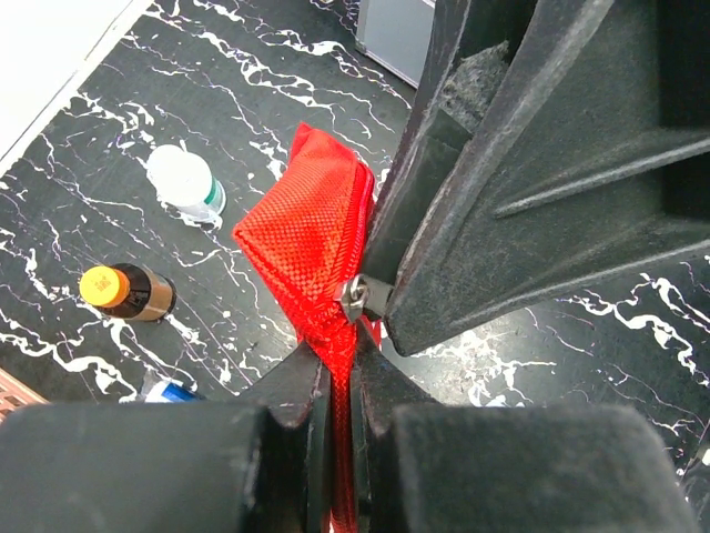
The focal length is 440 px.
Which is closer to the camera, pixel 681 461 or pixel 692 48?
pixel 692 48

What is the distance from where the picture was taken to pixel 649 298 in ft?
1.42

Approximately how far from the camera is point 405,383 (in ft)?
0.29

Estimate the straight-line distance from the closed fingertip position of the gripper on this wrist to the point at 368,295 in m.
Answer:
0.04

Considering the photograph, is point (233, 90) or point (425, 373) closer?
point (425, 373)

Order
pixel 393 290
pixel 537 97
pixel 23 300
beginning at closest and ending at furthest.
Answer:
pixel 537 97 → pixel 393 290 → pixel 23 300

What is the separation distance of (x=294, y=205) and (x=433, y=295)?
3.6 centimetres

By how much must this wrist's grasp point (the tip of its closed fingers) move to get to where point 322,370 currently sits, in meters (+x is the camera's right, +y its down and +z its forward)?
(-0.004, 0.003, -0.053)

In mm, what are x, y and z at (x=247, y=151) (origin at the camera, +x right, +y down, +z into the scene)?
(-98, -117, 431)

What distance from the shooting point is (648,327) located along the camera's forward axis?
0.43 meters

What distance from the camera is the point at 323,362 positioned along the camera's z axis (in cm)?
10.0

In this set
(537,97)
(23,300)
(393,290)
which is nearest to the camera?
(537,97)

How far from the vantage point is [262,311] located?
0.41m

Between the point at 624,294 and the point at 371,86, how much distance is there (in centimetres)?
33.2

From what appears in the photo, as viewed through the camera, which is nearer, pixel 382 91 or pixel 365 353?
pixel 365 353

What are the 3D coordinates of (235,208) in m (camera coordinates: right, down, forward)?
(-0.108, -0.059, 0.422)

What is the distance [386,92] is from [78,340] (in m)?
0.38

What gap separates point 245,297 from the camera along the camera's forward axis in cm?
41.0

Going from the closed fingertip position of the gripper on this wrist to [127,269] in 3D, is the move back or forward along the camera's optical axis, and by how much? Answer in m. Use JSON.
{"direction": "forward", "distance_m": 0.186}

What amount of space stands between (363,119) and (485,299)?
1.251 ft

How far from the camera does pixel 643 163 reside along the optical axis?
0.287 feet

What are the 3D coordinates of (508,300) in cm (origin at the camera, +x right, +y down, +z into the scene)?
(3.7, 0.7, 9.8)

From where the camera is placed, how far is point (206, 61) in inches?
17.43

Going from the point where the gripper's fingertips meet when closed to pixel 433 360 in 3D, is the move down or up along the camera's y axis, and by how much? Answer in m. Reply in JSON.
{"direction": "down", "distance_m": 0.067}

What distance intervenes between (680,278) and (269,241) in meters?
0.50

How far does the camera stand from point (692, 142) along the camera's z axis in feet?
0.28

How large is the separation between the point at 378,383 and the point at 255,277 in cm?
33.9
